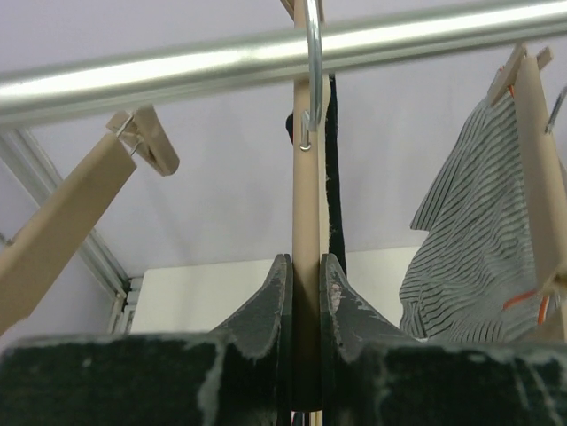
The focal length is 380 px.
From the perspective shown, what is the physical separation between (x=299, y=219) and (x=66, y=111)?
0.332 feet

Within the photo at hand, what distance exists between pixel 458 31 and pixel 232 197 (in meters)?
0.51

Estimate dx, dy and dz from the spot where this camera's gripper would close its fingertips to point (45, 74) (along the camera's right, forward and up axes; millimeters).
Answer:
(-99, 2, 71)

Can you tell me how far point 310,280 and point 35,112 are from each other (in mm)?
124

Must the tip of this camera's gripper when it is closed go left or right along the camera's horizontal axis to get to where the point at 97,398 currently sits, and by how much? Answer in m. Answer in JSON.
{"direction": "left", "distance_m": 0.026}

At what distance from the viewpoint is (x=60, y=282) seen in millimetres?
616

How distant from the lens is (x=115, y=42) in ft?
1.50

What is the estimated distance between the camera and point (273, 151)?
0.57 m

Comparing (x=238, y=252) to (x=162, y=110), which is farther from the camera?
(x=238, y=252)

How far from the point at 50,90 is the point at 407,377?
6.50 inches

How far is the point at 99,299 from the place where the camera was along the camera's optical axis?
71.8 cm

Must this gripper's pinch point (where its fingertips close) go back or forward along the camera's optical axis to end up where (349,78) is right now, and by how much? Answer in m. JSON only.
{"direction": "forward", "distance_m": 0.346}

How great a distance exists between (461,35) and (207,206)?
534 millimetres

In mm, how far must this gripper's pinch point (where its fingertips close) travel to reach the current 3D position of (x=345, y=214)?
533

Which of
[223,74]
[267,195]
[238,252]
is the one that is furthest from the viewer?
[238,252]

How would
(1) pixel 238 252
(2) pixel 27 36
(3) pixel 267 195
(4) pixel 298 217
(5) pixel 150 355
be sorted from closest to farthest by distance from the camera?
(5) pixel 150 355 < (4) pixel 298 217 < (2) pixel 27 36 < (3) pixel 267 195 < (1) pixel 238 252

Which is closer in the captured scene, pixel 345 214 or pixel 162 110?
pixel 162 110

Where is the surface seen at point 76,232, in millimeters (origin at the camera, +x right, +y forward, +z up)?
(-114, 221, -11)

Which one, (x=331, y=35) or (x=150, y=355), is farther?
(x=331, y=35)

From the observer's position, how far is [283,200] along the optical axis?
0.64 m

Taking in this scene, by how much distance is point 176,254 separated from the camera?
73.3 centimetres

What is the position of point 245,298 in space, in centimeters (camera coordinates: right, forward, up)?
(-6.6, 69.4, -15.3)

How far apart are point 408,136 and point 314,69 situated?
1.475 feet

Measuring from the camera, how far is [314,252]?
13.4 cm

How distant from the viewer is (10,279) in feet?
0.61

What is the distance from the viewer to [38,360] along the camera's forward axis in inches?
1.45

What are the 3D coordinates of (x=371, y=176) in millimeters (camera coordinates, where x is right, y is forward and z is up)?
(143, 611, 60)
